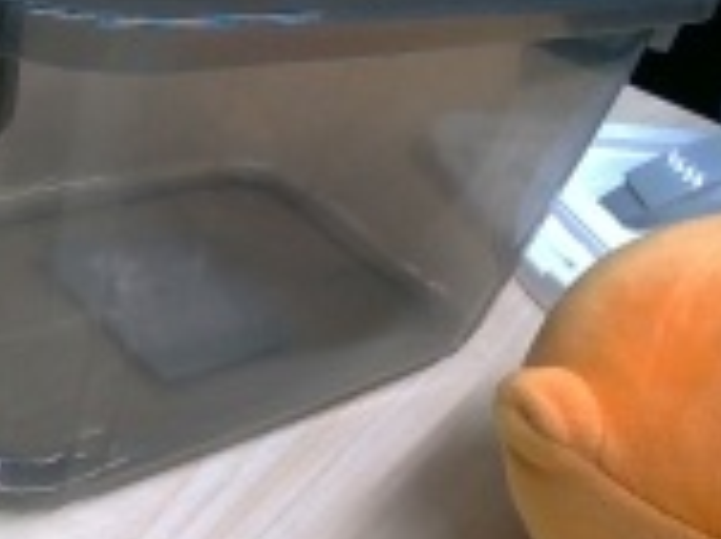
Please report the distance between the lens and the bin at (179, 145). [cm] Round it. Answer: 19 cm.
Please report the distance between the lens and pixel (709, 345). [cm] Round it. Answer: 22 cm.
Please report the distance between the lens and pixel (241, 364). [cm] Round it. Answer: 25 cm.
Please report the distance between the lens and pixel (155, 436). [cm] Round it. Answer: 25 cm.
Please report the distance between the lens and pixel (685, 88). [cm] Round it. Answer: 74 cm.
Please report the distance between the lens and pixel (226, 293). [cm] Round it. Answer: 23 cm.
